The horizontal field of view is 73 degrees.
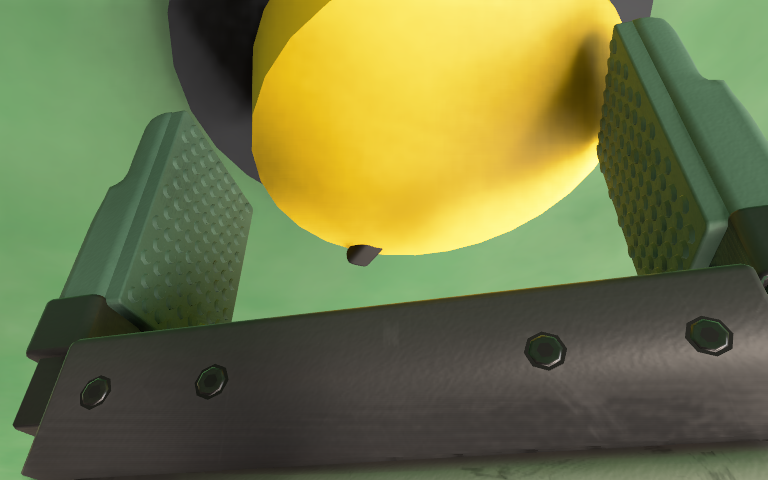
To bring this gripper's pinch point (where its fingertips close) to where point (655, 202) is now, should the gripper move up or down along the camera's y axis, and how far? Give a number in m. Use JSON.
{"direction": "down", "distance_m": 0.020}

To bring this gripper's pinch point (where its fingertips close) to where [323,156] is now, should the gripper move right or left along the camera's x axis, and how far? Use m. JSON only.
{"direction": "left", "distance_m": 0.018}

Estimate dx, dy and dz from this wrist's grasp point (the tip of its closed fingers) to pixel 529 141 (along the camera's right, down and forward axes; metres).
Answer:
(0.030, 0.003, -0.005)

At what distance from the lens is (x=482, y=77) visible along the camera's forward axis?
4.35 inches

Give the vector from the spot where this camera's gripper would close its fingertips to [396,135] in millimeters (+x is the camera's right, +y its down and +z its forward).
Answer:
(-1, 3, -12)

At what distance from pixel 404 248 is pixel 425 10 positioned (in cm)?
7.3

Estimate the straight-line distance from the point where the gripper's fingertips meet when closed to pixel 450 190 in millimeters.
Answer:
19

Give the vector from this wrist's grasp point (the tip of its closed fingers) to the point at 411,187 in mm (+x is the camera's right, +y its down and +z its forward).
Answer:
(3, 13, 2)

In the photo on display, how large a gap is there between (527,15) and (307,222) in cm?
8.0

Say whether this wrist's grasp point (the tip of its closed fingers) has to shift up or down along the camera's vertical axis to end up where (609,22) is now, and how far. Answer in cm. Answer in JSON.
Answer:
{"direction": "up", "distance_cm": 2.2}

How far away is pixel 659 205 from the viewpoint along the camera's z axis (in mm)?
92

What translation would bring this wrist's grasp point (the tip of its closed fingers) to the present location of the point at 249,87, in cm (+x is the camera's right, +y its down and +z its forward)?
(-4.5, -2.0, 3.0)

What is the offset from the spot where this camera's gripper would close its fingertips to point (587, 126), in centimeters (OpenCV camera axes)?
(4.6, -0.2, 0.1)

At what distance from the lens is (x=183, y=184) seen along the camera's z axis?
11.6 cm

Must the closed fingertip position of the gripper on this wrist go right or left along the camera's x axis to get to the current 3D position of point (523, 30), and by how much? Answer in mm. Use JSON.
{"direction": "right", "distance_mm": 25}

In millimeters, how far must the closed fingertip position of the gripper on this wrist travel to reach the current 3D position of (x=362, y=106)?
18

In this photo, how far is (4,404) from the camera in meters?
0.322

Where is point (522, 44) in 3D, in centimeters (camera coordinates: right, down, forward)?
(2.9, -4.1, 10.9)

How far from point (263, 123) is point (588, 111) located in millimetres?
78

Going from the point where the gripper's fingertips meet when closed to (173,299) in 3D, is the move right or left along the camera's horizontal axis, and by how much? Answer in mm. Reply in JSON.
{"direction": "left", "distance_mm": 47}
